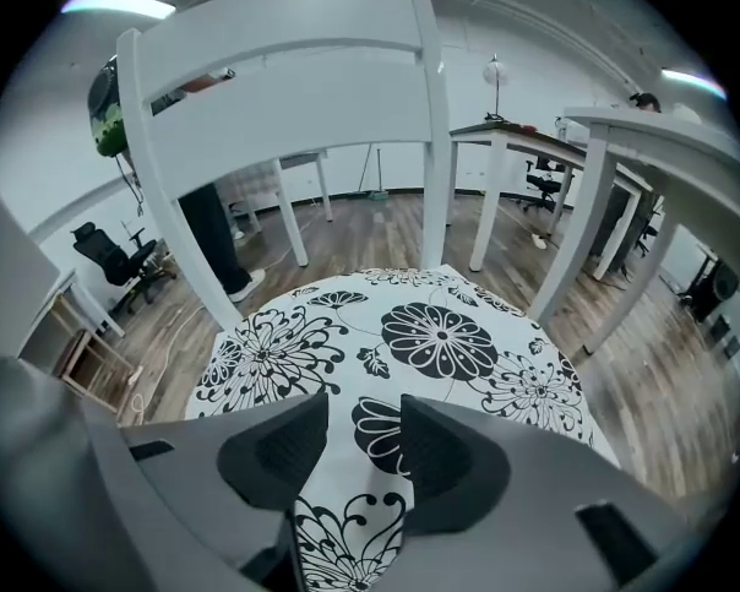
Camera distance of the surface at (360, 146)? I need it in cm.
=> Approximately 208.6 centimetres.
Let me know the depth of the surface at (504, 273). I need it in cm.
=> Approximately 95.4 centimetres.
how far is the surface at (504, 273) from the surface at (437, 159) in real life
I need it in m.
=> Approximately 1.029 metres.
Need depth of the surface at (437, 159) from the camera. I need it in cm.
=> Approximately 20.2 centimetres.
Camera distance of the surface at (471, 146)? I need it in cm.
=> Approximately 199.7 centimetres.
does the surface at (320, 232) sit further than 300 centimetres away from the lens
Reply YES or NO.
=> NO.
